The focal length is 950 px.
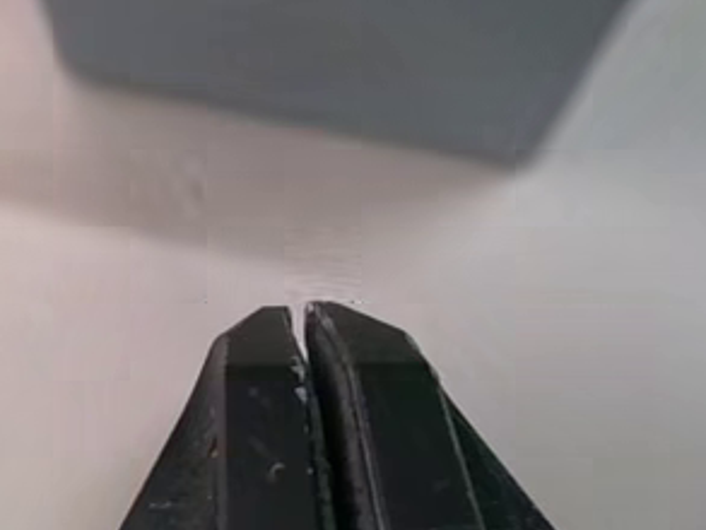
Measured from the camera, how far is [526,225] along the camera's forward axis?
0.130 meters

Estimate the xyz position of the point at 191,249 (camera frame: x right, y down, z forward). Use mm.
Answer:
(-21, -2, 125)

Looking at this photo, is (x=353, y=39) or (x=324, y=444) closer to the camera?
(x=324, y=444)

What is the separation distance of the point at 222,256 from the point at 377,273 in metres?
0.020

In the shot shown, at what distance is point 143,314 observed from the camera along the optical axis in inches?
4.74

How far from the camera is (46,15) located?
121mm

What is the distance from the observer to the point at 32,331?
11.8 cm

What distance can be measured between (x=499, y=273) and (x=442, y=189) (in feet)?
0.046

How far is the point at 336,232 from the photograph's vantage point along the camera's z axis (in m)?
0.127

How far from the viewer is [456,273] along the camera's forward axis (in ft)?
0.414

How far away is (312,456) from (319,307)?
0.076 feet

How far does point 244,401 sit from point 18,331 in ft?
0.185

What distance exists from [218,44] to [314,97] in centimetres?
1.5

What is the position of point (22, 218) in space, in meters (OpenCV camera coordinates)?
(-0.044, -0.006, 0.124)

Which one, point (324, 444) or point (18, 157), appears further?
point (18, 157)

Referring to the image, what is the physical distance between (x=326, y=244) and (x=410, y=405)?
0.055 m

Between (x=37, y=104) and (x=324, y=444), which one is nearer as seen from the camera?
(x=324, y=444)

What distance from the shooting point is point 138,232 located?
4.92 inches

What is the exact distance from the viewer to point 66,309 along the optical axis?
0.392 feet

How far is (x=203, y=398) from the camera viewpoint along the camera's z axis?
7.6cm

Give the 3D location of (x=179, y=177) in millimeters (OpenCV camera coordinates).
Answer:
(-24, -12, 129)
